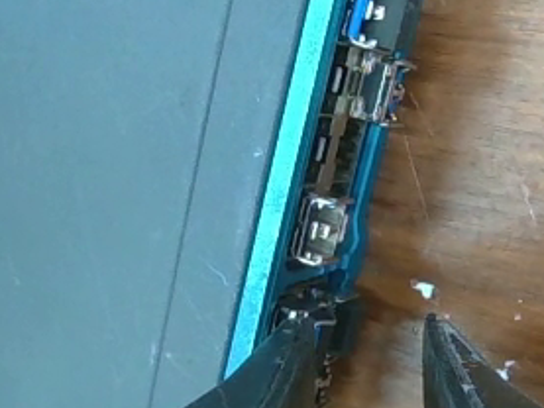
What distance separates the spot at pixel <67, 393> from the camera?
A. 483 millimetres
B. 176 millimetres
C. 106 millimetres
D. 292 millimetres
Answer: B
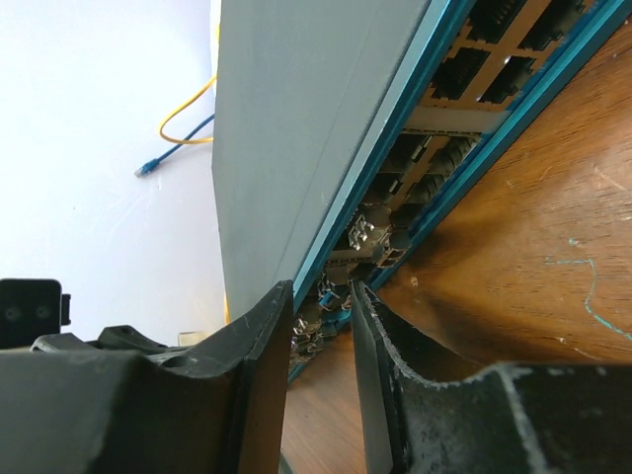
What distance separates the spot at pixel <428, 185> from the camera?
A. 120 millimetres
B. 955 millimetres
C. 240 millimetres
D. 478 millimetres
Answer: A
